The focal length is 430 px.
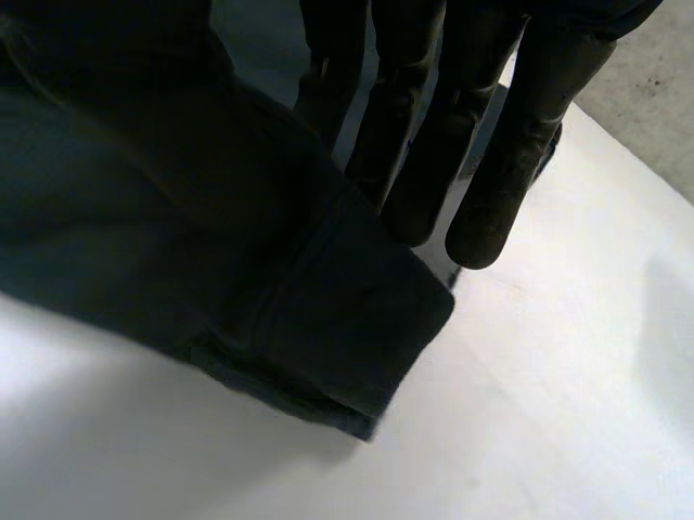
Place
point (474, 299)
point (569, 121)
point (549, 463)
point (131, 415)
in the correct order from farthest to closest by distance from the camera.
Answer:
point (569, 121) > point (474, 299) > point (549, 463) > point (131, 415)

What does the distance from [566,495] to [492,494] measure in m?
0.040

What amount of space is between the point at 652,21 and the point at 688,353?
456mm

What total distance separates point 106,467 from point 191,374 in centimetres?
3.5

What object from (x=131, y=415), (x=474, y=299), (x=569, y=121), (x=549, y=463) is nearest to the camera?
(x=131, y=415)

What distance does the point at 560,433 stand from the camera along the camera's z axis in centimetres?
19.7

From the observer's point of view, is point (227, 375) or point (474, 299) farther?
point (474, 299)

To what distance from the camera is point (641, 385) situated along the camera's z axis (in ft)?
0.816

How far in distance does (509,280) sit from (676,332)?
0.158 meters

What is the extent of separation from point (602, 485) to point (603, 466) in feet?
0.033

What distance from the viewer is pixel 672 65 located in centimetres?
53.1

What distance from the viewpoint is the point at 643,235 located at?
0.398 m

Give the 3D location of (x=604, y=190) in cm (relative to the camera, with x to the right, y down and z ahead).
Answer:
(26.5, -6.7, 43.0)

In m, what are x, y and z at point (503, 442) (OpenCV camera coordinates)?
(0.068, 0.079, 0.180)

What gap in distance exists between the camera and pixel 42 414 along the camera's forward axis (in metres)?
0.116

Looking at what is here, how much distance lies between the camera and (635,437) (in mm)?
219

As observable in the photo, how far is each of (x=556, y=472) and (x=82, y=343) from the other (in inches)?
7.55

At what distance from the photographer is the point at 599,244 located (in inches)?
13.39

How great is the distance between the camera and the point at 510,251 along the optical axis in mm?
274

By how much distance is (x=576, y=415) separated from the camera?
20.9 centimetres

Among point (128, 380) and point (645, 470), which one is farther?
point (645, 470)

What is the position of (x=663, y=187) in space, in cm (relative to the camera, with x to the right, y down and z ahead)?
(41.2, -8.8, 54.4)

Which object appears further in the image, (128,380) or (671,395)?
(671,395)
